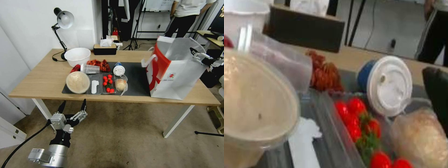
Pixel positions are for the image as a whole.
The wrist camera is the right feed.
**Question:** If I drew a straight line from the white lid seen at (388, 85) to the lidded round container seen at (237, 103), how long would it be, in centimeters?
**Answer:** 26.8 cm

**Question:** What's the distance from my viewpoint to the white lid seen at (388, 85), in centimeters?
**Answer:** 49.4 cm

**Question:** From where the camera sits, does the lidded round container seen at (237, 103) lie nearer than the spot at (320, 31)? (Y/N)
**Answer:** Y

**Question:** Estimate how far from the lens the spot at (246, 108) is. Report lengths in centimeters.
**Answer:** 34.3 cm

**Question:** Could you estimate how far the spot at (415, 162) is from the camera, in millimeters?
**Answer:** 372 mm

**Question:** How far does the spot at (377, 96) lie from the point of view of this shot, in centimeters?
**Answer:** 49.1 cm

